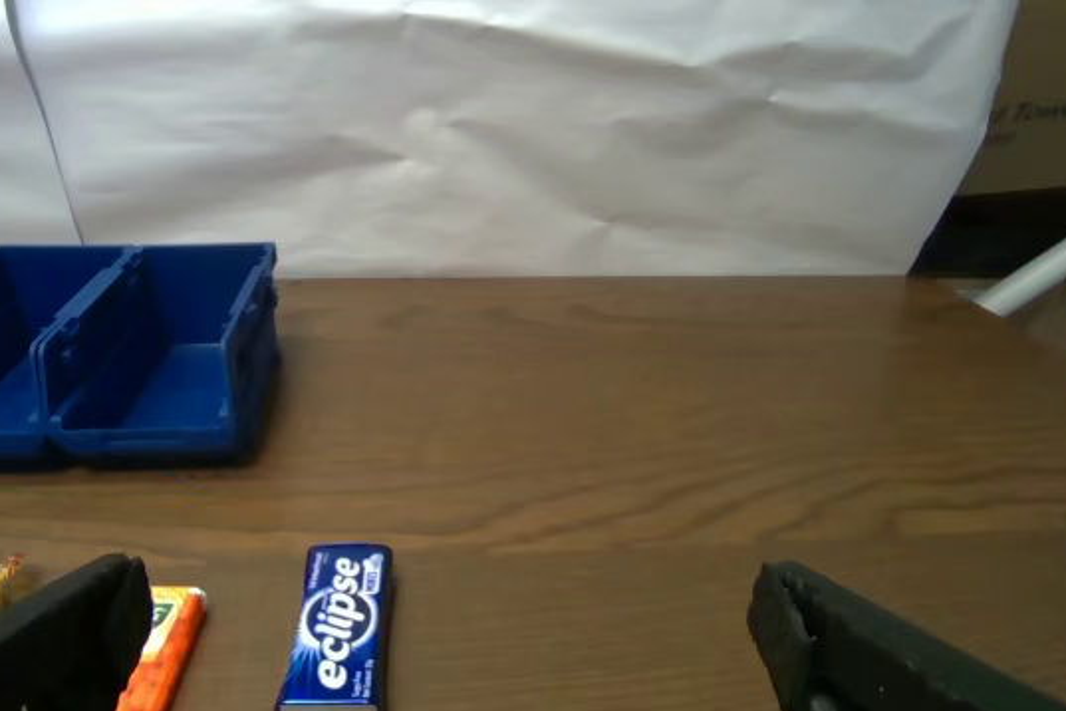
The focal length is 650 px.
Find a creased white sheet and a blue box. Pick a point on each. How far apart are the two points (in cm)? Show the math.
Creased white sheet: pixel (435, 138), depth ≈ 55.2 cm
Blue box: pixel (334, 682), depth ≈ 24.4 cm
Difference in the image plane ≈ 31.3 cm
Depth difference = 55.2 − 24.4 = 30.8 cm
Distance = √(difference in the image plane² + depth difference²) = √(31.3² + 30.8²) = 43.9 cm
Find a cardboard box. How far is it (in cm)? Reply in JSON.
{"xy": [1037, 155], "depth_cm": 63.4}
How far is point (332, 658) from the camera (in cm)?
25.1
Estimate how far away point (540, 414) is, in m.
0.436
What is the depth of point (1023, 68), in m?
0.587
